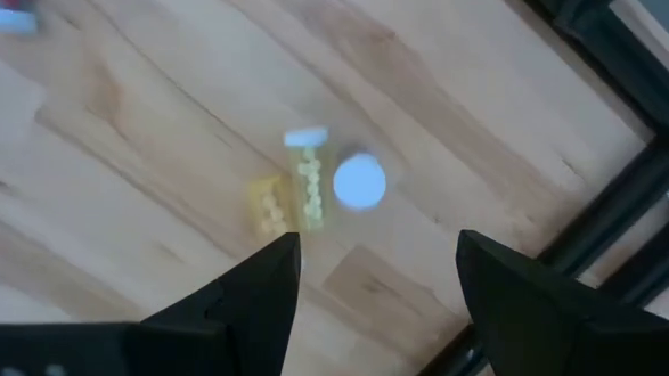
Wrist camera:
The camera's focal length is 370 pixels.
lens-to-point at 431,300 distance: 0.270m
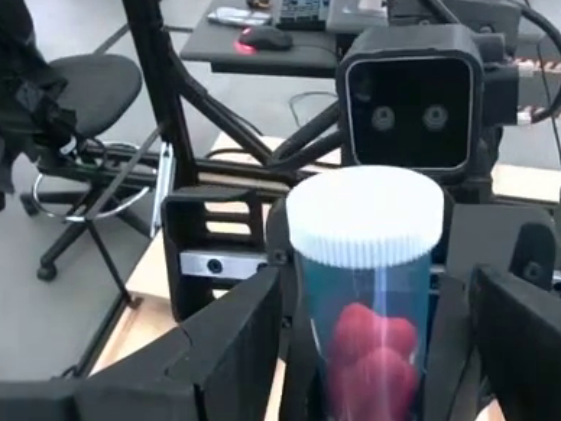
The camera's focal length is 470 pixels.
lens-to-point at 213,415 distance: 0.067m
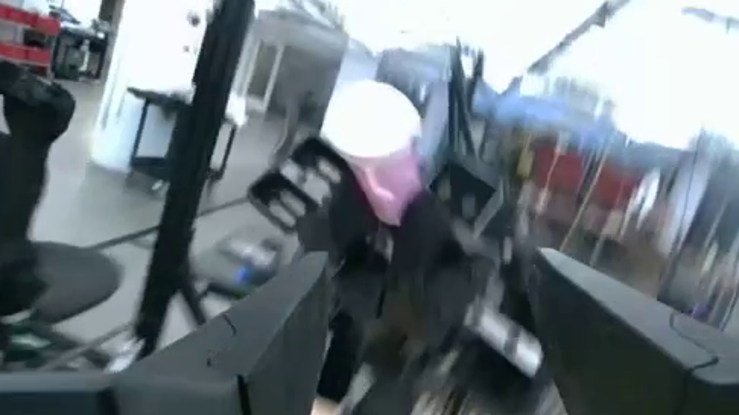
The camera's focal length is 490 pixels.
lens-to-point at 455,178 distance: 0.320m
